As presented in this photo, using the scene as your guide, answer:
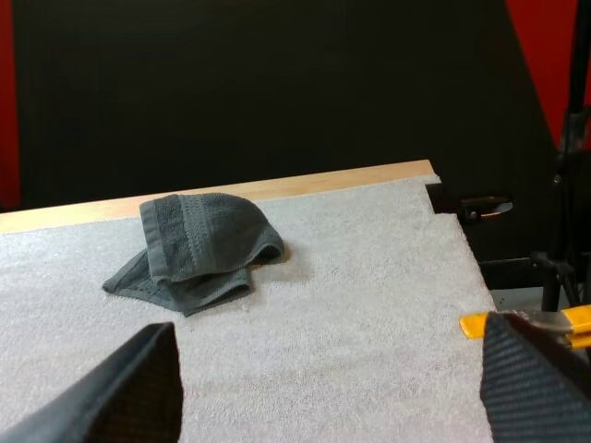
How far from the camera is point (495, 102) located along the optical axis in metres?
1.085

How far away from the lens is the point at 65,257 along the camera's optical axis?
25.84 inches

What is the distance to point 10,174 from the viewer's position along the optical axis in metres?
1.260

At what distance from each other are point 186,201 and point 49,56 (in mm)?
693

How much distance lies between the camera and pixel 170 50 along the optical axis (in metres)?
1.084

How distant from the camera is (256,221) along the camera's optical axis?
0.604 m

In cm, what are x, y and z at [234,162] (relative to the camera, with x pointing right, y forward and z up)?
(-13.5, 111.0, 13.3)

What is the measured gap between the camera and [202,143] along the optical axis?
3.684 feet

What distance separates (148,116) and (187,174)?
13.7 cm

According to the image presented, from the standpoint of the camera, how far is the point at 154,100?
111.1cm

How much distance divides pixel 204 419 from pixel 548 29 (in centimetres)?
92.8

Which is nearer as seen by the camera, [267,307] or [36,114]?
[267,307]

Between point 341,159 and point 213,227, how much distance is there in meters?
0.556

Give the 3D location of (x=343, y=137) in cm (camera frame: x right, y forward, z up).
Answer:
(7.9, 108.8, 18.1)

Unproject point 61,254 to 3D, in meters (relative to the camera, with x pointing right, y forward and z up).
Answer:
(-0.282, 0.663, -0.028)

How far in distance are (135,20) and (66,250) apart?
1.938 ft

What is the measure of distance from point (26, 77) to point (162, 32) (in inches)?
12.28

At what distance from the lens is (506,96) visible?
42.61 inches

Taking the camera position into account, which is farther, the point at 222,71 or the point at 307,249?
the point at 222,71

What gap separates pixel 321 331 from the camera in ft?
1.655

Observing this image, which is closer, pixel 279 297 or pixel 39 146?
pixel 279 297
